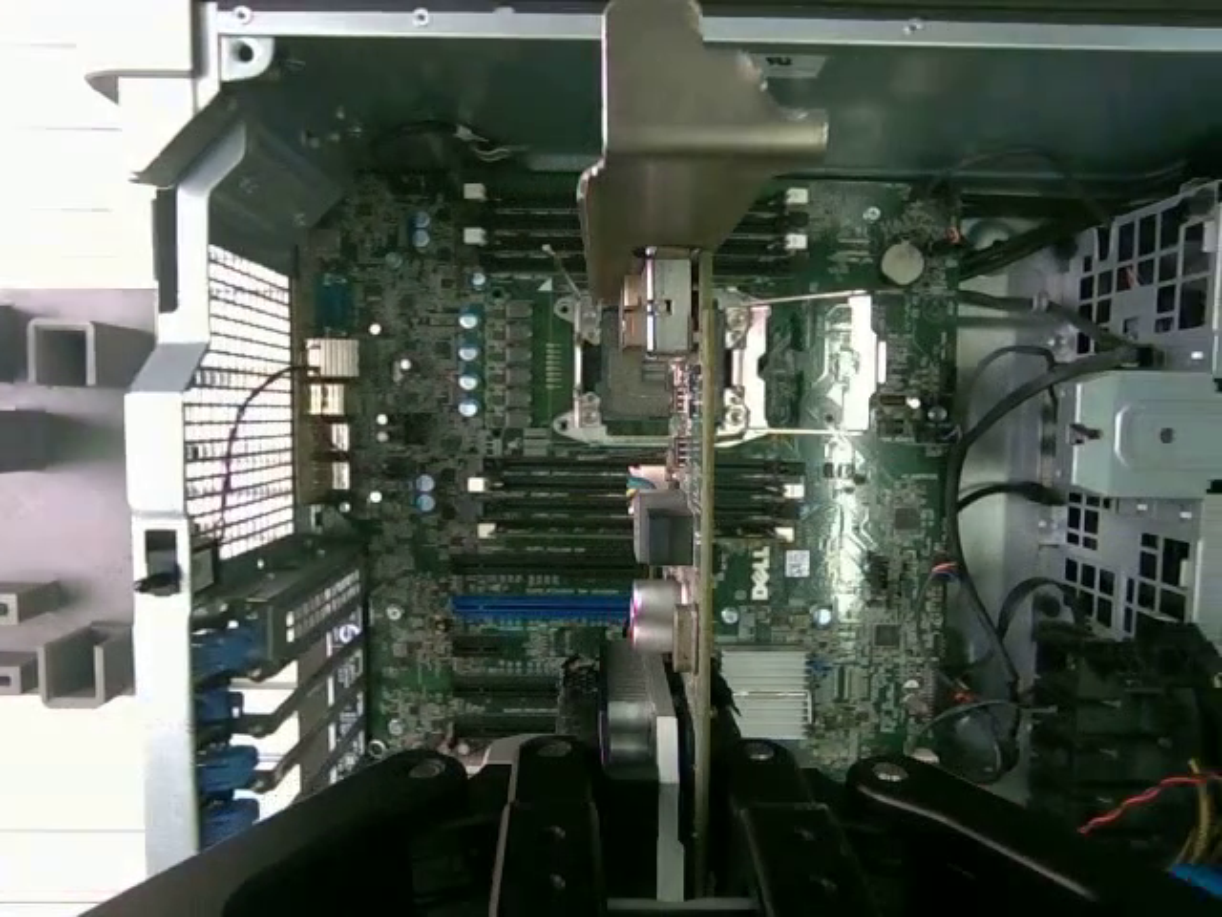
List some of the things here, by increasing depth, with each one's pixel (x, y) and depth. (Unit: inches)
1. gray plastic block: [62, 352], 13.5 in
2. gray plastic block: [86, 667], 14.2 in
3. green computer motherboard: [501, 541], 14.4 in

